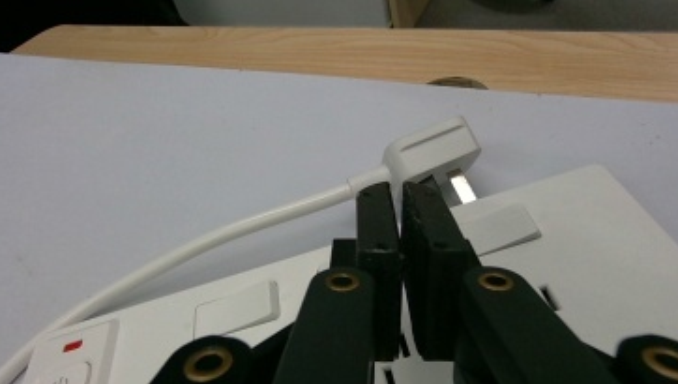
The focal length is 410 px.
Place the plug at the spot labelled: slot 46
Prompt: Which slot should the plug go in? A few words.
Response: Slot 46

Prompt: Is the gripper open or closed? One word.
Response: Closed

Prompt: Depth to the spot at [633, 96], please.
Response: ~21.8cm

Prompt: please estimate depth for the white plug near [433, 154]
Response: ~15.2cm

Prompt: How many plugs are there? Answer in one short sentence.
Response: There is one plug.

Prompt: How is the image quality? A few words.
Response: Slightly soft and grainy

